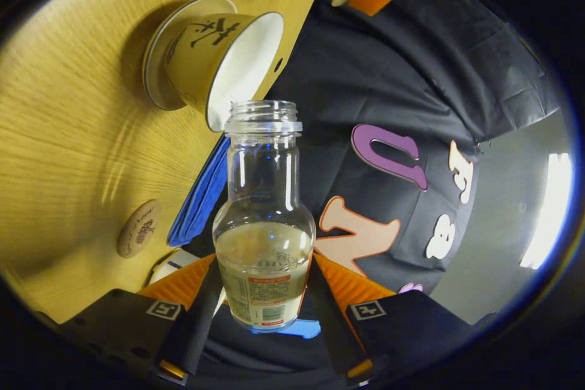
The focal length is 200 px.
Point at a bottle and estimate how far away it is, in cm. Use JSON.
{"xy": [264, 233], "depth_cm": 9.3}
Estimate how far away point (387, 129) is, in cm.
68.5
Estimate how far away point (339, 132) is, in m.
0.672
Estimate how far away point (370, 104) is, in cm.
70.1
